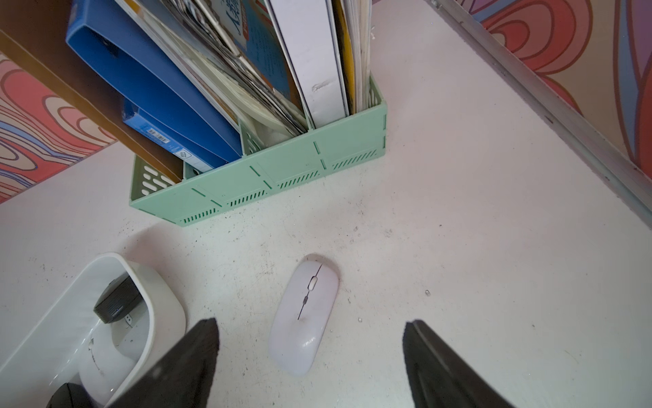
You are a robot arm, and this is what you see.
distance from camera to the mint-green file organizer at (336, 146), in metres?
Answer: approximately 0.276 m
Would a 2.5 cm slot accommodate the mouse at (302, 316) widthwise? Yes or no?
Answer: no
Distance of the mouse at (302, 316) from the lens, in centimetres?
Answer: approximately 24.9 cm
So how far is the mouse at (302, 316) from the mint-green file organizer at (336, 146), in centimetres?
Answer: approximately 18.5 cm
